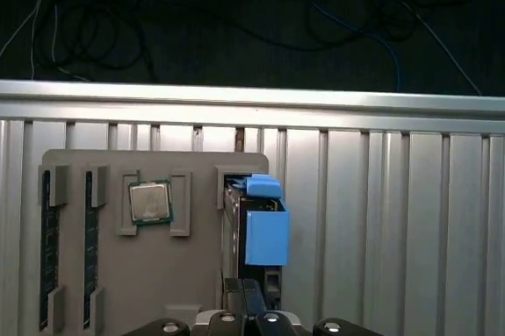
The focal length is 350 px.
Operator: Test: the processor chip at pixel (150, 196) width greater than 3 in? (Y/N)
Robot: N
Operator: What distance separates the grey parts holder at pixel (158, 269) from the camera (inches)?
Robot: 12.6 in
